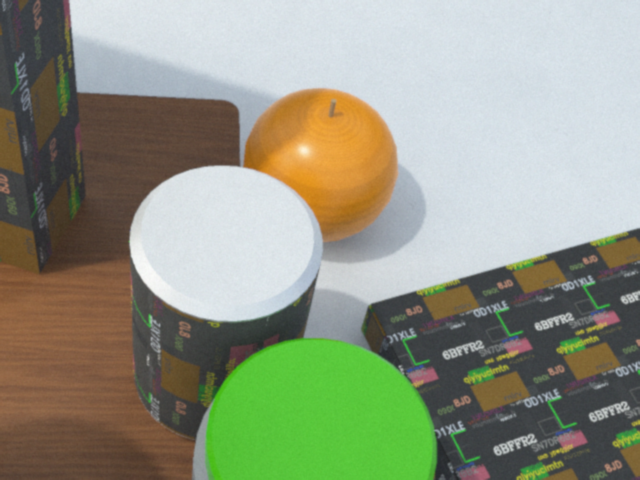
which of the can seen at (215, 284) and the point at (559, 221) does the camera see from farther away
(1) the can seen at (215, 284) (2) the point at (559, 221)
(2)
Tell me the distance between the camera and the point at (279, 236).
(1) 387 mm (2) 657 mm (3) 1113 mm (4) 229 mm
(1)
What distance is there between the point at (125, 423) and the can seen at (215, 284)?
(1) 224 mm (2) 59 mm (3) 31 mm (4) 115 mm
(4)
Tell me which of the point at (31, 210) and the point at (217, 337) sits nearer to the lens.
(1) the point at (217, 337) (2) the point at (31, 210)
(1)
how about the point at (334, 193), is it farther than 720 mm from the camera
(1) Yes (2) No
(2)
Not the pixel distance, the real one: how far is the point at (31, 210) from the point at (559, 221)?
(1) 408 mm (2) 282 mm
(2)
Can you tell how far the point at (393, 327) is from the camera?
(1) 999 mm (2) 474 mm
(2)
